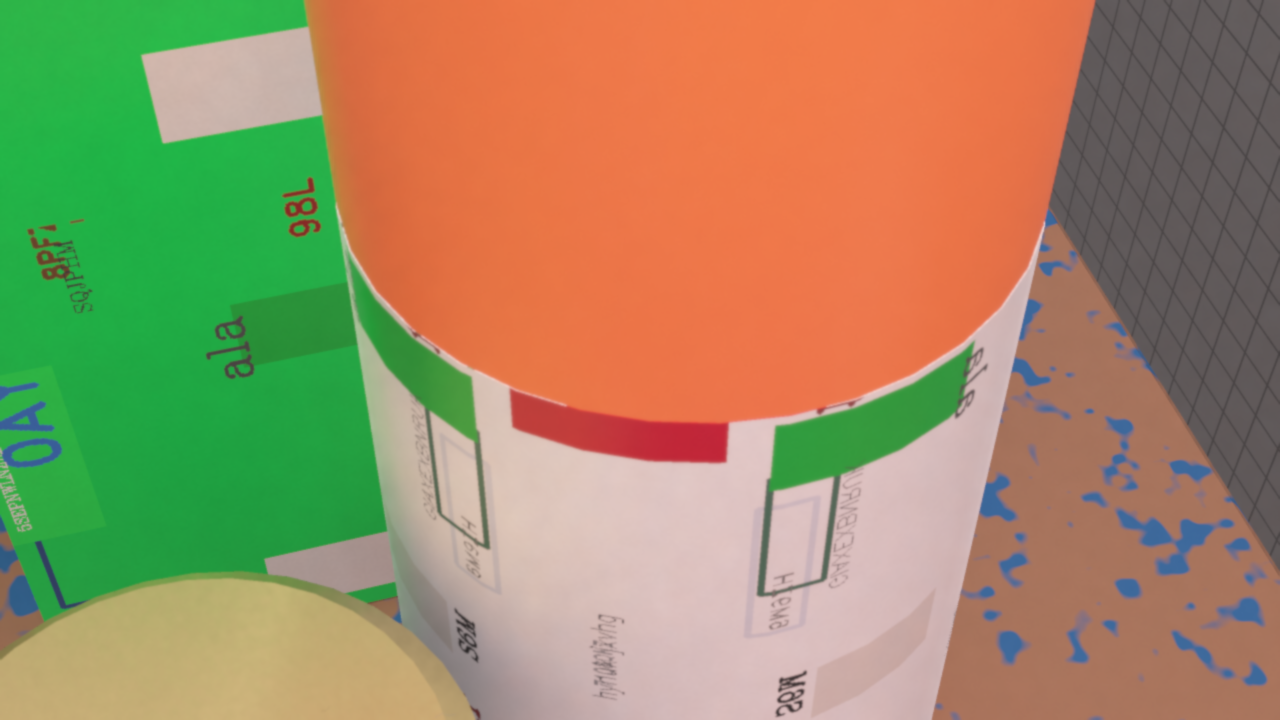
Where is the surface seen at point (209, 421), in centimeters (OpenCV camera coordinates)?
(-7.5, 1.1, 31.9)

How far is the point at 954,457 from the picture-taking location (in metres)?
0.226

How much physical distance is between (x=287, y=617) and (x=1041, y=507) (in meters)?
0.200

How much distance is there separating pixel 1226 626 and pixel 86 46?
24.4 centimetres

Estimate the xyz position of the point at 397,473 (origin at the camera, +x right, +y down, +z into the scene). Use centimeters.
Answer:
(-3.2, 1.5, 23.9)

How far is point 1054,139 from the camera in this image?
200 millimetres

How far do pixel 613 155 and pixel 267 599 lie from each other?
94mm

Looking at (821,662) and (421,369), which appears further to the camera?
(821,662)

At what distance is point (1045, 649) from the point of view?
0.364 meters

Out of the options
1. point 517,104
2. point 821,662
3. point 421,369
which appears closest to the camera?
point 517,104

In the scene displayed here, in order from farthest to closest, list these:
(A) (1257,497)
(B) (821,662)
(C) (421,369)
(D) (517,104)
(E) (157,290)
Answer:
(A) (1257,497) > (E) (157,290) > (B) (821,662) > (C) (421,369) > (D) (517,104)

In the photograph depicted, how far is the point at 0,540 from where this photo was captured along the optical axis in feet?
1.249

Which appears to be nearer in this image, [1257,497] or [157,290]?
[157,290]

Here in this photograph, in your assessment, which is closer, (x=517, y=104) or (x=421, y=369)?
(x=517, y=104)

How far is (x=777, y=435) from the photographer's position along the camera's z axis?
0.202 m

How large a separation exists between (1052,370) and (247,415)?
0.187 metres

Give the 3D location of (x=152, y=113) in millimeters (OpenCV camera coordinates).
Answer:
(-71, -36, 270)

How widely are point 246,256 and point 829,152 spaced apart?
0.146 meters

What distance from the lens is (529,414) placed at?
205 millimetres

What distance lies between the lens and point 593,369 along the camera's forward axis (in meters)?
0.195

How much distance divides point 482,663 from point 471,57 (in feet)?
0.351

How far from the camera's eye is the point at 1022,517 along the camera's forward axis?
386mm

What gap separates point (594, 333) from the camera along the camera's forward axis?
7.52 inches
